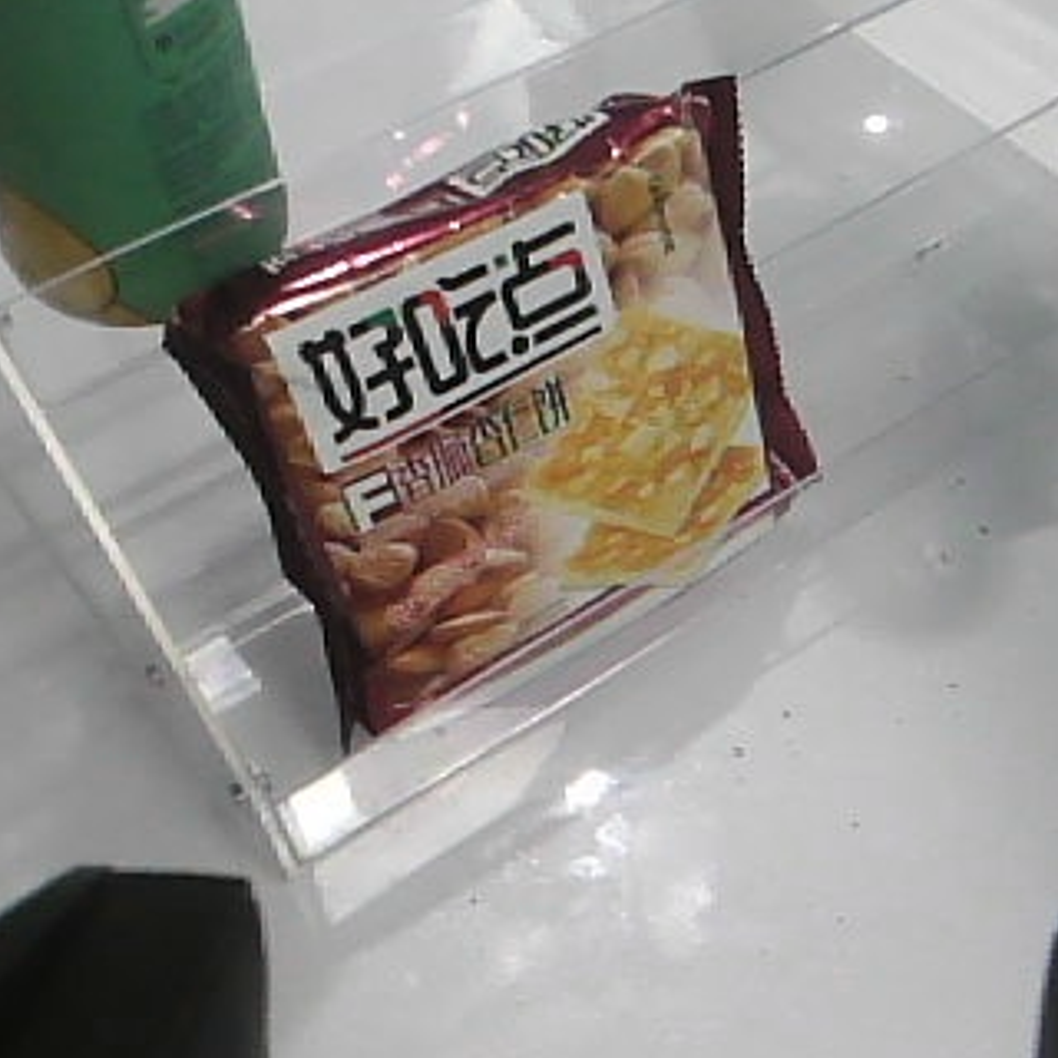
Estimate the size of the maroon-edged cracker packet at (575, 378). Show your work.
Real size ~ 13.6 cm
Endpoints: (273, 520), (758, 293)
Size in pixels = sqrt((758 - 273)**2 + (520 - 293)**2) = 535 px
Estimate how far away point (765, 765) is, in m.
0.418
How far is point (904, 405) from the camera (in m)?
0.495
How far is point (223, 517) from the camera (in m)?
0.474
